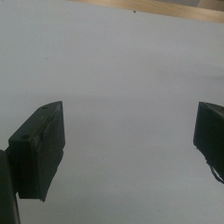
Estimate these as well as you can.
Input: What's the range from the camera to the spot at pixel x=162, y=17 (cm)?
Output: 31.8 cm.
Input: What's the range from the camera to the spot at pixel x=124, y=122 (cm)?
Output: 17.8 cm.
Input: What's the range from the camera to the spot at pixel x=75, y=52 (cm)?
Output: 22.1 cm.
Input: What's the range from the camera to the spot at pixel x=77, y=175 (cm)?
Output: 14.2 cm.
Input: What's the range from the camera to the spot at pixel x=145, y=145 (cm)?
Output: 16.8 cm.
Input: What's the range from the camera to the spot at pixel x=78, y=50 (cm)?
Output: 22.4 cm.
